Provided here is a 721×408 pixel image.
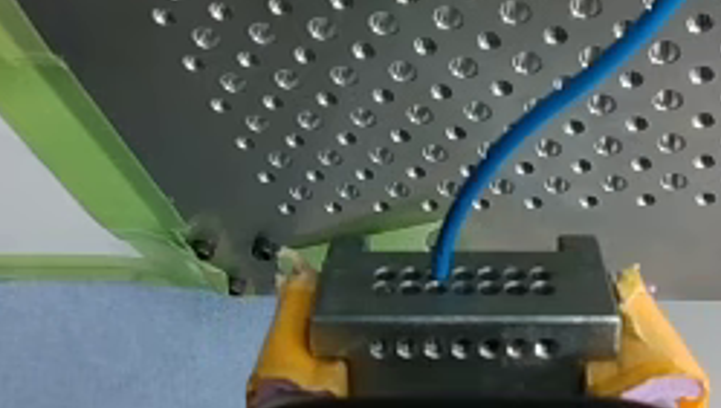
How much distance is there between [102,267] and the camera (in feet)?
1.47

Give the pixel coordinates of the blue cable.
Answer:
(612, 53)

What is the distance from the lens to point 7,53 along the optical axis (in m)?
0.31

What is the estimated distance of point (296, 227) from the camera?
1.202 feet

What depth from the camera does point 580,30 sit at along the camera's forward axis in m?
0.25

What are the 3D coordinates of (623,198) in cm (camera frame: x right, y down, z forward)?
(9.5, -0.2, 30.6)

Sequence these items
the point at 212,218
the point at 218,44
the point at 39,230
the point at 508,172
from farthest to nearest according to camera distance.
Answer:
the point at 39,230 > the point at 212,218 > the point at 508,172 > the point at 218,44

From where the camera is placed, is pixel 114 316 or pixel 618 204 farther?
pixel 114 316

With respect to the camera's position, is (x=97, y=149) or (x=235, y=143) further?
(x=97, y=149)

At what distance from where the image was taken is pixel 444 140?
0.30 meters

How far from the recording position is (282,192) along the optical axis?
0.35m

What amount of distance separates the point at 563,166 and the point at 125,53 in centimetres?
15.3

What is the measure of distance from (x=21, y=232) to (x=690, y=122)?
1.018 ft

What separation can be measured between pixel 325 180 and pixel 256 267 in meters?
0.08

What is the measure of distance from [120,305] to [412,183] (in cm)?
22.1

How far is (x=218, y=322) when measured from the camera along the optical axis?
0.48m

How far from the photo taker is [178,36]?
0.941ft

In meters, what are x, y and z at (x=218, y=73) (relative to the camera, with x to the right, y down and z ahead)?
(-0.047, -0.044, 0.297)
